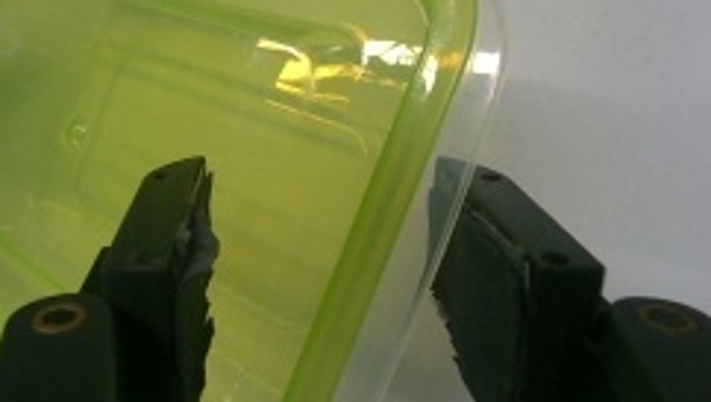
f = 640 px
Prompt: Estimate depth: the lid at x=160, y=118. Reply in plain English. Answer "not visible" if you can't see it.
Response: It's about 17.9 centimeters away.

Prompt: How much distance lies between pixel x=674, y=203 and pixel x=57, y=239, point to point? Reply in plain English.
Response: That's roughly 16.3 centimeters.

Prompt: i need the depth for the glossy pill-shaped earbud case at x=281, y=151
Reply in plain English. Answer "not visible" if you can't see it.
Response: not visible

